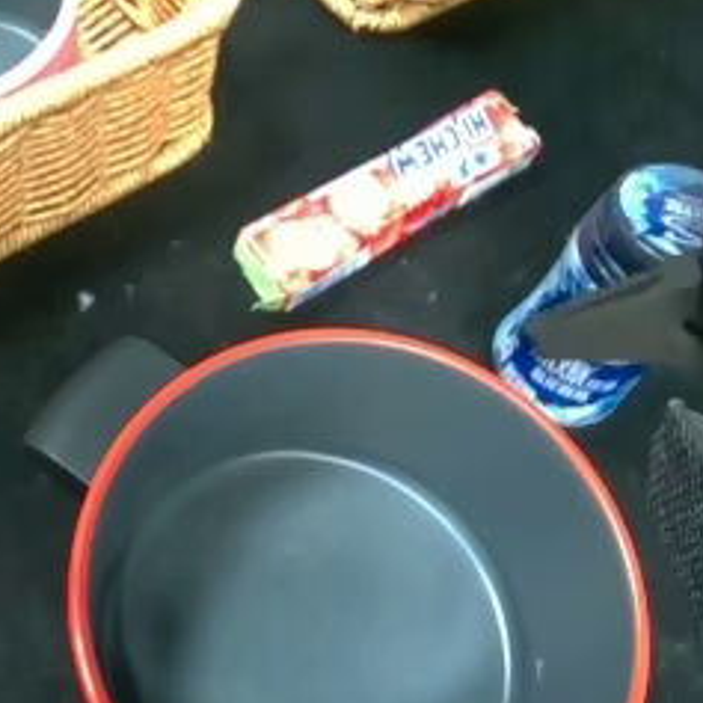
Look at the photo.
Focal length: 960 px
Ignore everything else; how wide is the red-pink candy stick? Round it.
about 3 centimetres
Depth reading at the red-pink candy stick? Round it.
about 34 centimetres
